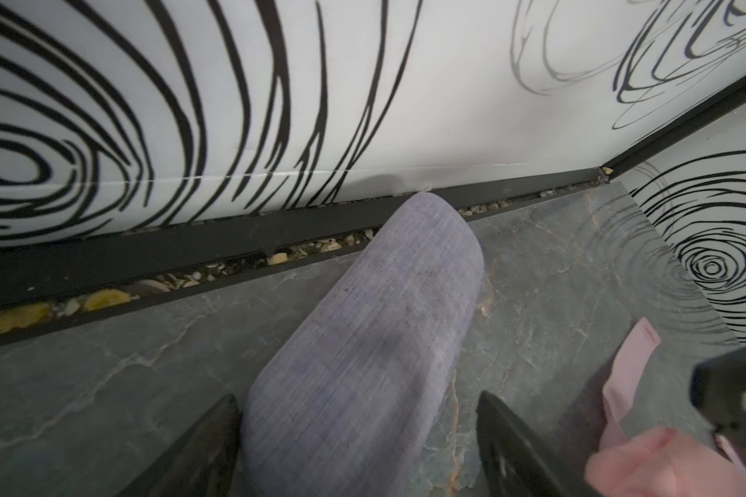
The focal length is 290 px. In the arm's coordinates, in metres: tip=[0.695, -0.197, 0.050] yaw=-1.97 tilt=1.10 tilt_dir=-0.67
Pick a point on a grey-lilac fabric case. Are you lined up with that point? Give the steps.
Grey-lilac fabric case: pixel (366, 337)
Where the gripper would land if it went straight down: (357, 409)
Gap right in the picture ~ 0.003 m
Gap up in the picture ~ 0.022 m
Picture right, in the arm's axes = (cos(yaw), sin(yaw)) = (cos(-1.97), sin(-1.97)) = (-0.389, -0.921)
Picture up, in the arm's axes = (-sin(yaw), cos(yaw)) = (0.921, -0.389)
Move = gap right * picture right + gap up * picture up = 0.003 * (-0.389, -0.921) + 0.022 * (0.921, -0.389) = (0.019, -0.011) m
Target = tip + move = (0.695, -0.197) + (0.019, -0.011) = (0.714, -0.208) m
Distance to move = sqrt(0.019**2 + (-0.011)**2) = 0.022 m
Lined up (within 0.02 m)? 0.022 >= 0.02, so no
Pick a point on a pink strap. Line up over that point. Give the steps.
Pink strap: pixel (627, 371)
Where the gripper would land if it went straight down: (357, 409)
Gap right in the picture ~ 0.284 m
Gap up in the picture ~ 0.036 m
Picture right, in the arm's axes = (cos(yaw), sin(yaw)) = (cos(-1.97), sin(-1.97)) = (-0.389, -0.921)
Picture up, in the arm's axes = (-sin(yaw), cos(yaw)) = (0.921, -0.389)
Move = gap right * picture right + gap up * picture up = 0.284 * (-0.389, -0.921) + 0.036 * (0.921, -0.389) = (-0.077, -0.276) m
Target = tip + move = (0.695, -0.197) + (-0.077, -0.276) = (0.618, -0.473) m
Distance to move = sqrt((-0.077)**2 + (-0.276)**2) = 0.287 m
Lined up to begin with (within 0.02 m)? 0.287 >= 0.02, so no
